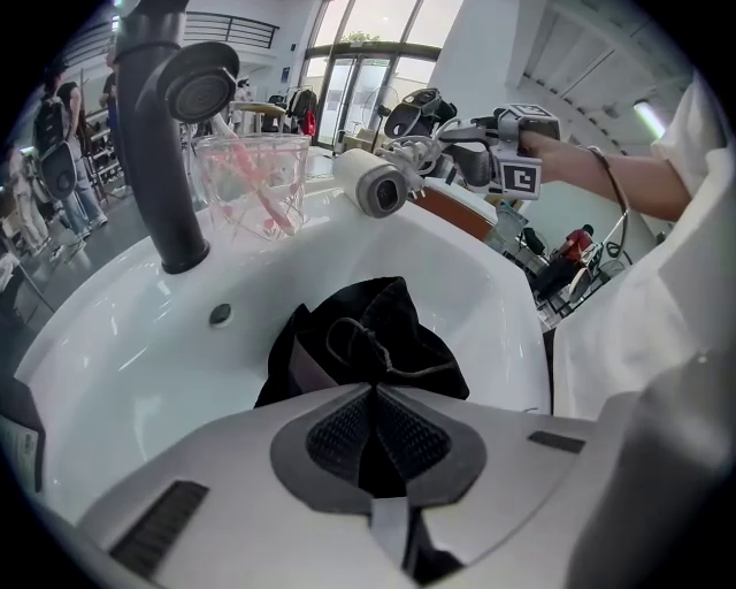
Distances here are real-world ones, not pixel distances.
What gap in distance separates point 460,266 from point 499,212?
2784 millimetres

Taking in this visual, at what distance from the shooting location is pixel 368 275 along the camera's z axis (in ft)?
0.95

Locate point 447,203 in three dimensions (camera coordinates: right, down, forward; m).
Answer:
(0.365, -0.444, 0.719)

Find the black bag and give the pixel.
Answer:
(368, 339)

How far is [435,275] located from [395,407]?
227mm

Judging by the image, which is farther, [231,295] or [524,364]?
[524,364]

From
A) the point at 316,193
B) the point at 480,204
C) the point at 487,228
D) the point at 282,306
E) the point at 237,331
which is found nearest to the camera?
the point at 237,331

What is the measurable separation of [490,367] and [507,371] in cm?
1.8

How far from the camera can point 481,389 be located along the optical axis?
0.13m

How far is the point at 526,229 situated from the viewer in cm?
214.8

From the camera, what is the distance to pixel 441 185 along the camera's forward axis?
29.54 inches

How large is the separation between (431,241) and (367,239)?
101 mm

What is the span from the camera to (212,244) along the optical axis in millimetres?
118

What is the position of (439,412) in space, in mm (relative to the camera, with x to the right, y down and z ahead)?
(31, 52, 66)

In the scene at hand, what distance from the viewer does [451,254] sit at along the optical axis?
9.94 inches

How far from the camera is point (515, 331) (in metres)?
0.17

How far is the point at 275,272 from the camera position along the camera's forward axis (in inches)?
5.73

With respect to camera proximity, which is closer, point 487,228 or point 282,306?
point 282,306
